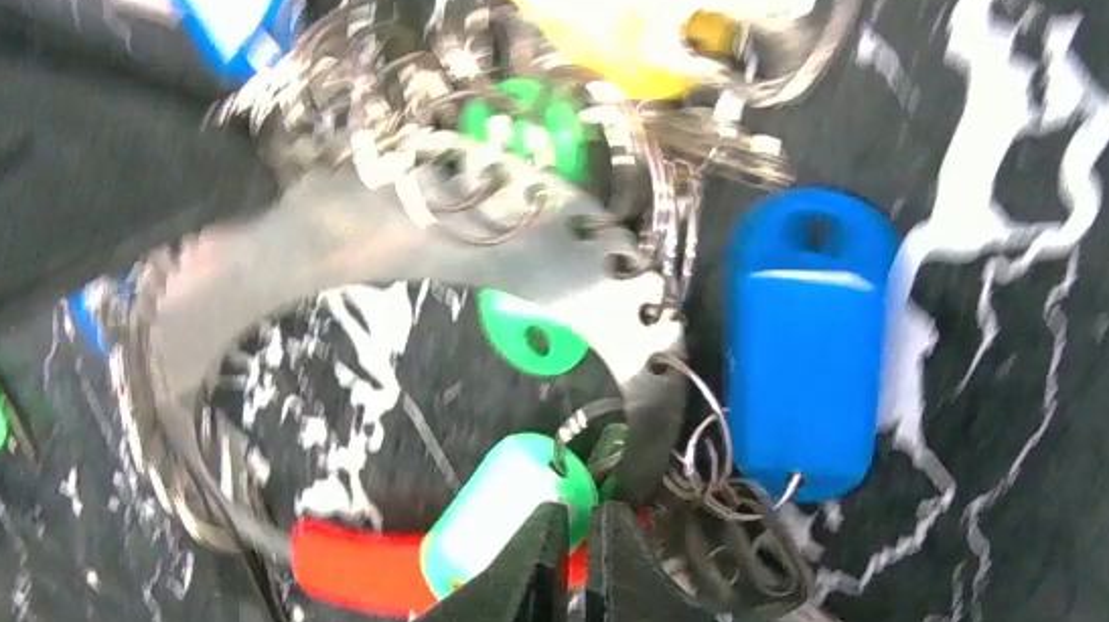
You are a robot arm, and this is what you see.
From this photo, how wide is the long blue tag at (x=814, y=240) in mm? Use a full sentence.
To grasp the long blue tag at (x=814, y=240), the gripper must open about 22 millimetres.

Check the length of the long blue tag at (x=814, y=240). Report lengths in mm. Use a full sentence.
The physical length of the long blue tag at (x=814, y=240) comes to roughly 45 millimetres.

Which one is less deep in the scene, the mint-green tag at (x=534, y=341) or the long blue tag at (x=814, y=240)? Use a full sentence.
Between the mint-green tag at (x=534, y=341) and the long blue tag at (x=814, y=240), the one that comes first in depth is the long blue tag.

